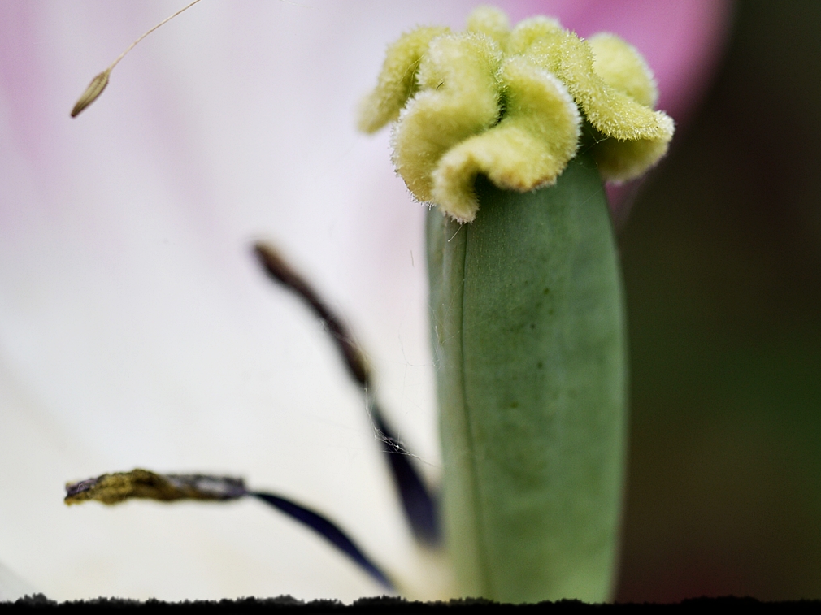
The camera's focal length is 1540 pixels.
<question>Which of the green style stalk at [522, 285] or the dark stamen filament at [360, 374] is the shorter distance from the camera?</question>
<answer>green style stalk</answer>
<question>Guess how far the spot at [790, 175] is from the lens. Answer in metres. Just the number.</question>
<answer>0.118</answer>
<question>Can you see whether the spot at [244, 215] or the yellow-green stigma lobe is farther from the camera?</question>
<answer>spot at [244, 215]</answer>
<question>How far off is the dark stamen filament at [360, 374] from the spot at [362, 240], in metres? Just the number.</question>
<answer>0.014</answer>
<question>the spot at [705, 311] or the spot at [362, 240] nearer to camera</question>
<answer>spot at [362, 240]</answer>
